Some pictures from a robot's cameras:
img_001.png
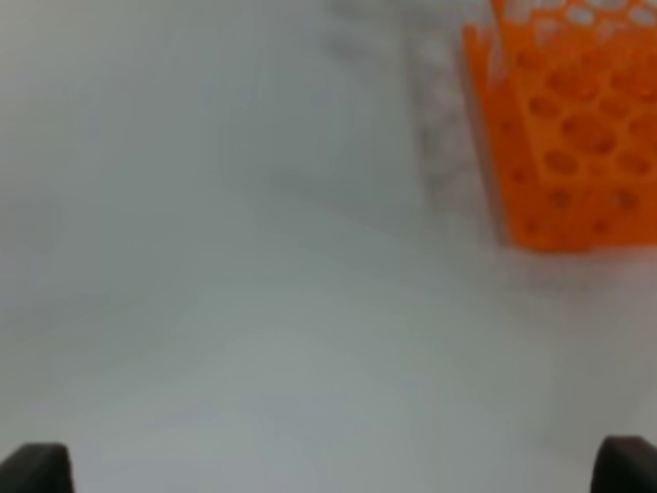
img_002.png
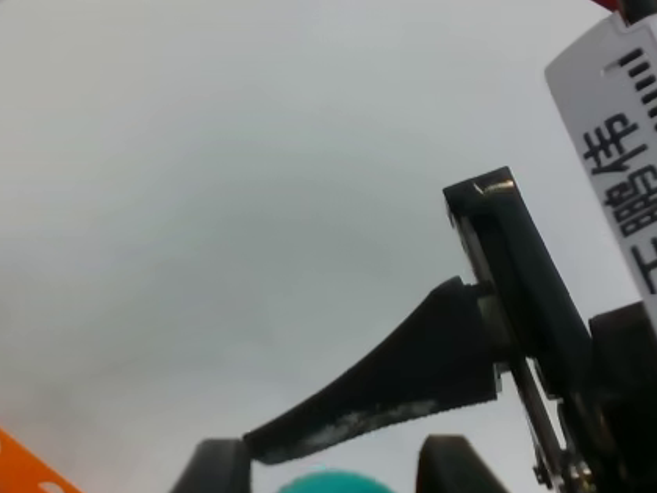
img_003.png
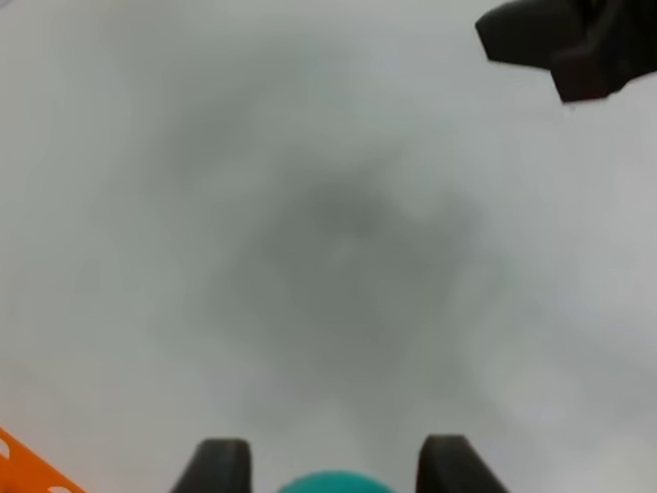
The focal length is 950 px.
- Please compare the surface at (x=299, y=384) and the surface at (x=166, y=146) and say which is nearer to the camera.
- The surface at (x=299, y=384)
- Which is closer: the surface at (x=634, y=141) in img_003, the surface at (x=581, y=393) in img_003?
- The surface at (x=581, y=393) in img_003
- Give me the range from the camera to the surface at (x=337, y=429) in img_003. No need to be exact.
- 475 mm
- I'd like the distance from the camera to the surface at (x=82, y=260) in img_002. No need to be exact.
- 511 mm
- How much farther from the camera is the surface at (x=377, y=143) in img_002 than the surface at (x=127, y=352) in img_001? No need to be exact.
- 152 mm
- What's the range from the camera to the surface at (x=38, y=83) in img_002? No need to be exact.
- 575 mm
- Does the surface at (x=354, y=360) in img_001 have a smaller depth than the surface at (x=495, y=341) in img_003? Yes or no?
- Yes
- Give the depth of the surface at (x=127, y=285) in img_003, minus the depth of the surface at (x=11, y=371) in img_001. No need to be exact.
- 89 mm
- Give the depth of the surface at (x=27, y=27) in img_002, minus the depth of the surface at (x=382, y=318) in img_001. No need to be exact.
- 141 mm
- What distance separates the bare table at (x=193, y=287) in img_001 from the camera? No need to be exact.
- 457 mm
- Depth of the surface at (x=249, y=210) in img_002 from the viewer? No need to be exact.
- 543 mm
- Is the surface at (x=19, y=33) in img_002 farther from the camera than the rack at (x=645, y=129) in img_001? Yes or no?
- Yes
